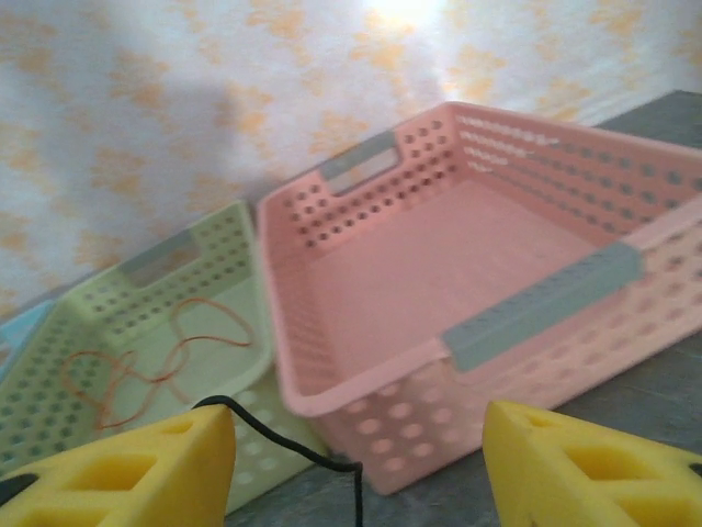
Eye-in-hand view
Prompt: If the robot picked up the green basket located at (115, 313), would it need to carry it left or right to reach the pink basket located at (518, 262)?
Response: right

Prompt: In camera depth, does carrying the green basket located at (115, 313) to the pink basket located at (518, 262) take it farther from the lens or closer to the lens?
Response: closer

